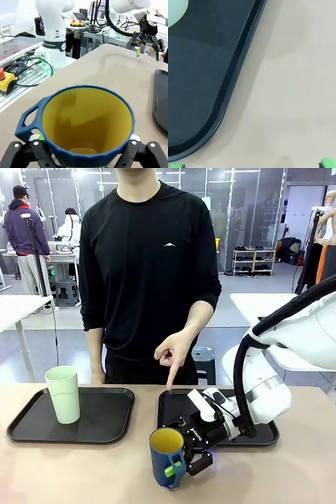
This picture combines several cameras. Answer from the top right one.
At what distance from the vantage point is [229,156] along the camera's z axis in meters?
0.188

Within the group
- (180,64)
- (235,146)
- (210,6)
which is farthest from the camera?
(210,6)

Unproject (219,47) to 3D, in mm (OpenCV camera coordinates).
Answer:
(-31, -35, 222)

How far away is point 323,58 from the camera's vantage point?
0.708ft

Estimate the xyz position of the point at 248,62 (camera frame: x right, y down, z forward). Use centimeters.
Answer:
(-0.3, -2.0, 21.8)

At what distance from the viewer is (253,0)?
0.792 feet

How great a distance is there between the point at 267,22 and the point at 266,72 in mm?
55

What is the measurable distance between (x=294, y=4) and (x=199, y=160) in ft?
0.597

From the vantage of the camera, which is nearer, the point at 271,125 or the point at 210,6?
the point at 271,125

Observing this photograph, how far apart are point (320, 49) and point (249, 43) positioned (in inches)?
2.69

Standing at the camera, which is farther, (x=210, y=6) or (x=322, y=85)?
(x=210, y=6)

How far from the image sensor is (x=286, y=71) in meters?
0.213

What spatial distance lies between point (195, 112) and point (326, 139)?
0.115 meters

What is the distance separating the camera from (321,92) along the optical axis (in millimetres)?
204

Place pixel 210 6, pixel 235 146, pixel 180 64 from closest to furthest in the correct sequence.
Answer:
pixel 235 146
pixel 180 64
pixel 210 6

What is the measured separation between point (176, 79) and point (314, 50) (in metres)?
0.133

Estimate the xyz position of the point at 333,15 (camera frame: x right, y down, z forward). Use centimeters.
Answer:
(8.6, -7.4, 23.4)

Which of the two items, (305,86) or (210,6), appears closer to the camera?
(305,86)

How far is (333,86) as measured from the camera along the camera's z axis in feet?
0.674

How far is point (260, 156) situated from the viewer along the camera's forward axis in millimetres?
186

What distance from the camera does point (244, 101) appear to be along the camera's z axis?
8.06 inches

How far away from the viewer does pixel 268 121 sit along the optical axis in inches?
7.76

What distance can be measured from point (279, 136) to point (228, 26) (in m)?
0.117
